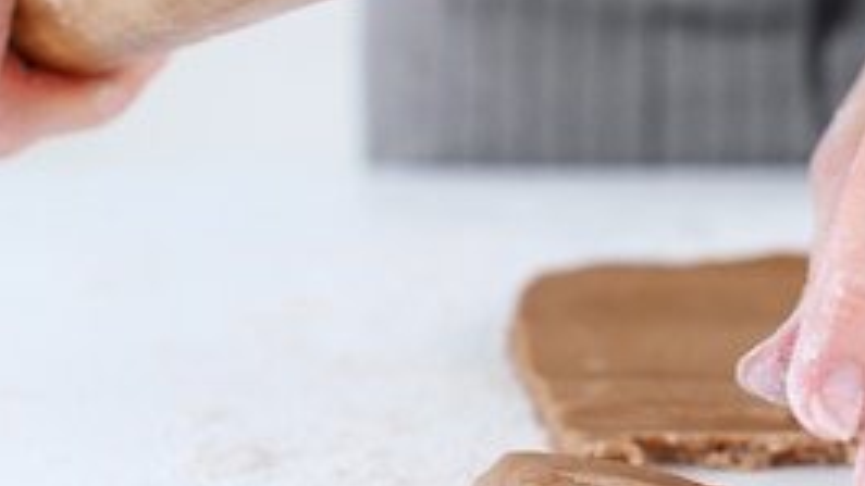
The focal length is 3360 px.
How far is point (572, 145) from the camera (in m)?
1.324
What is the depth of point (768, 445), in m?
0.901
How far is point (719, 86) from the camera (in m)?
1.309
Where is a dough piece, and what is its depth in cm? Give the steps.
Location: (660, 363)
Endpoints: (514, 337), (850, 441)
Apparent size = sqrt((850 - 514)**2 + (441 - 337)**2) = 352 px
Physical size ~ 10.1 cm
Distance from the camera = focal length * physical size / apparent size = 3360 * 10.1 / 352 = 96.4 cm
